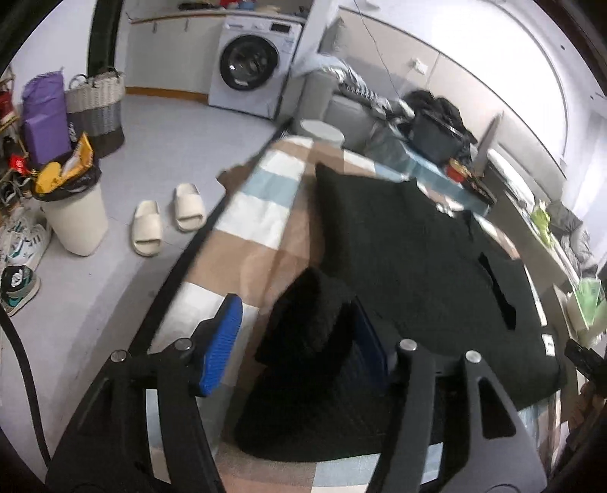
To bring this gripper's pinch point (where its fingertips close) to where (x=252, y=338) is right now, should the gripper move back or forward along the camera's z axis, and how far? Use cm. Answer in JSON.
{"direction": "forward", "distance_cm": 4.9}

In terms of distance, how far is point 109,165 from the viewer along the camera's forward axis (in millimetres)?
1067

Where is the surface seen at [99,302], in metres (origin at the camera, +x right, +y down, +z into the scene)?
(-0.677, 0.221, 0.574)

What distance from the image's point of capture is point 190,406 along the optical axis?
0.151 feet

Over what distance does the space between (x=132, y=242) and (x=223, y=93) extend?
1.922m

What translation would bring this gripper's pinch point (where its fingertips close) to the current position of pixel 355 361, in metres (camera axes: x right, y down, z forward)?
(0.040, 0.046, 0.005)

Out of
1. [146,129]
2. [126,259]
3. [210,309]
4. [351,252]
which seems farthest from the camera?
[146,129]

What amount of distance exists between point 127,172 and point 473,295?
1.544 metres

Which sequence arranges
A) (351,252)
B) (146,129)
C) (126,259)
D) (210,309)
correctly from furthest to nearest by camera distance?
(146,129) > (126,259) > (351,252) > (210,309)

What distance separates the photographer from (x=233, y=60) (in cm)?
177.1

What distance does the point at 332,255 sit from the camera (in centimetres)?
24.7

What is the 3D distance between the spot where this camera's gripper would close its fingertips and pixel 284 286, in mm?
97

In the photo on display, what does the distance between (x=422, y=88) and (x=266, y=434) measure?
120.15 inches

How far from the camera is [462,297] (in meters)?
0.249

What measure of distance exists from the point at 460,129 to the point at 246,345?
6.822ft

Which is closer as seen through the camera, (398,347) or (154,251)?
(398,347)

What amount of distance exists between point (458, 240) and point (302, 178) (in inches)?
11.52

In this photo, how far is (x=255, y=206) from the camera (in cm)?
29.4

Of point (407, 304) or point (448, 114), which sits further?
point (448, 114)

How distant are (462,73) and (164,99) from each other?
350.4cm

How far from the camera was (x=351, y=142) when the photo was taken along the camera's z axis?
6.138ft

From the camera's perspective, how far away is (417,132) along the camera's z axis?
1139 millimetres

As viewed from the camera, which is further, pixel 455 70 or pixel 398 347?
pixel 455 70

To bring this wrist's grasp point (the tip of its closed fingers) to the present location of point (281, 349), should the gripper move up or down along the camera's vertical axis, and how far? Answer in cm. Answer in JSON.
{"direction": "down", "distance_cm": 4.0}

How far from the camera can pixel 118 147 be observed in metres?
1.192

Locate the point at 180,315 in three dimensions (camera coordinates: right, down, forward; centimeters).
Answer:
(-9.6, 6.4, 17.2)

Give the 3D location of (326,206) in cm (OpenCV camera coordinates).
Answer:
(4.1, -4.2, 30.5)
